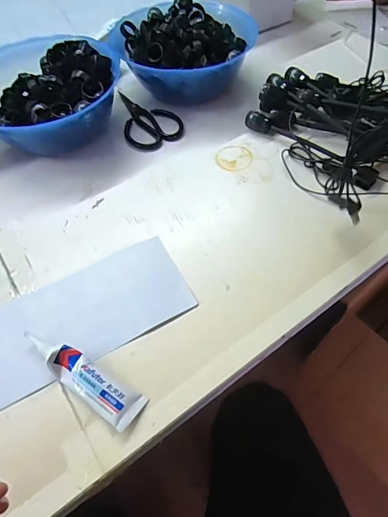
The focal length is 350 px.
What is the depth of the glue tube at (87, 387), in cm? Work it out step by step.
Edge pixels: (26, 332), (132, 423)
Real size: about 14.1 cm
Size in the image = sqrt((132 - 26)^2 + (423 - 332)^2) = 140 px
Depth = focal length * real size / size in the image = 350 * 14.1 / 140 = 35.2 cm
